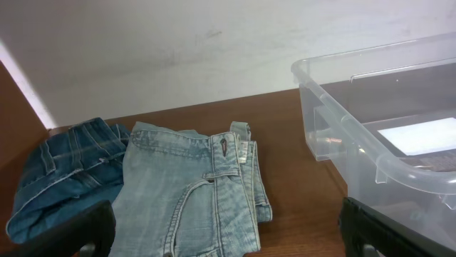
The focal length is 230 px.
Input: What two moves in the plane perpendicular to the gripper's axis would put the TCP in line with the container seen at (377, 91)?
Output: Move the gripper 252mm right and 42mm down.
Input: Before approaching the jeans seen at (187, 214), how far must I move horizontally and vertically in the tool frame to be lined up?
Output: Go 48mm left and 136mm down.
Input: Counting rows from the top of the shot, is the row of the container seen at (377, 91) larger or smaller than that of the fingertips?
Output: The row number is smaller for the container seen at (377, 91).
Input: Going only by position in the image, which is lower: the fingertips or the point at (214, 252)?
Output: The point at (214, 252) is lower in the image.
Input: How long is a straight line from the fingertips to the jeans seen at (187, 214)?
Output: I'd put it at 192mm.
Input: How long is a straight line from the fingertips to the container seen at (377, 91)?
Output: I'd put it at 399mm.
